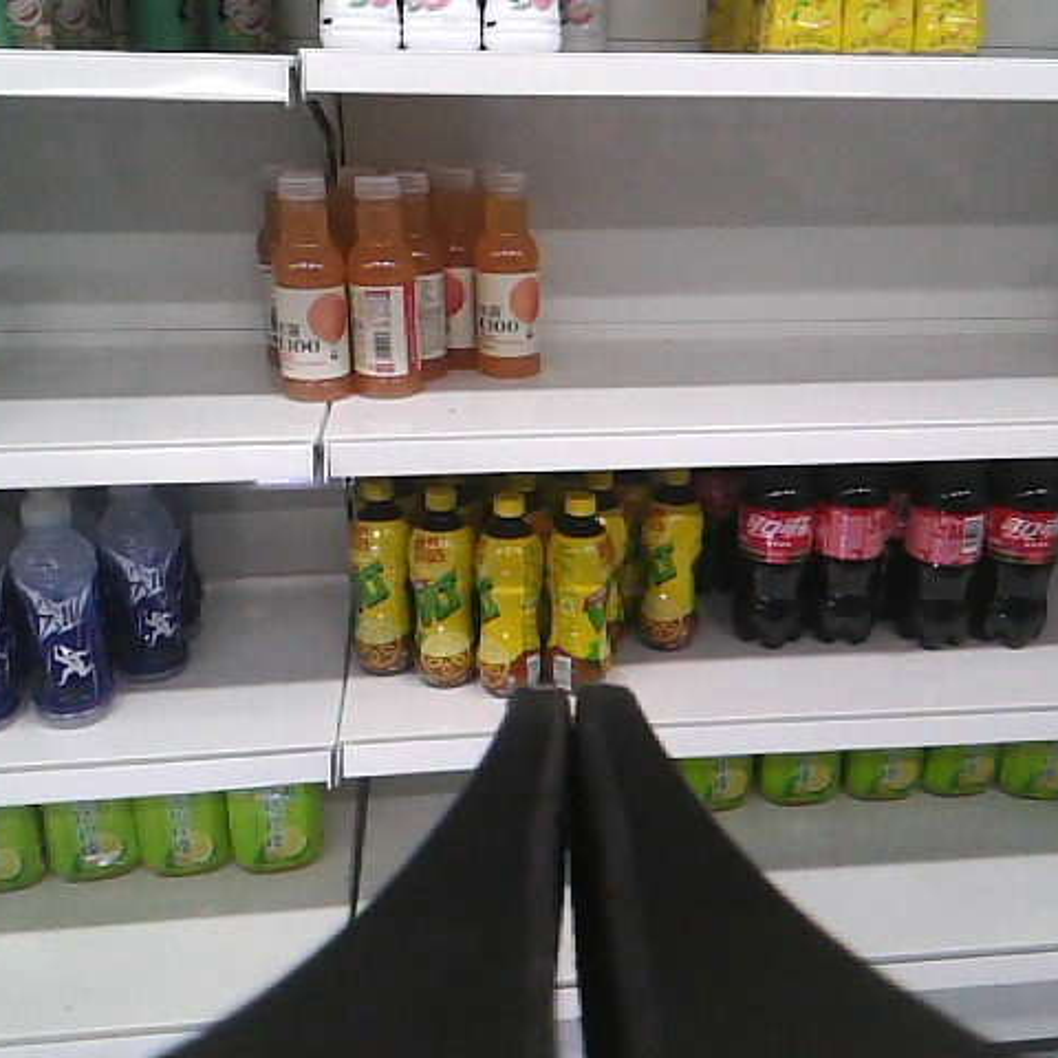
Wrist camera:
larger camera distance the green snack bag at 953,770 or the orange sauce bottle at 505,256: the green snack bag
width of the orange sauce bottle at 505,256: 6.2 centimeters
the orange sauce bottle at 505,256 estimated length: 19.8 centimeters
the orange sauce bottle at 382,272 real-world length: 19.3 centimeters
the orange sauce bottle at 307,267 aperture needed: 6.3 centimeters
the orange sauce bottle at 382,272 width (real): 5.9 centimeters
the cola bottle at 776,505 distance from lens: 112.7 centimeters
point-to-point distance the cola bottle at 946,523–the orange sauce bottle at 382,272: 62.1 centimeters
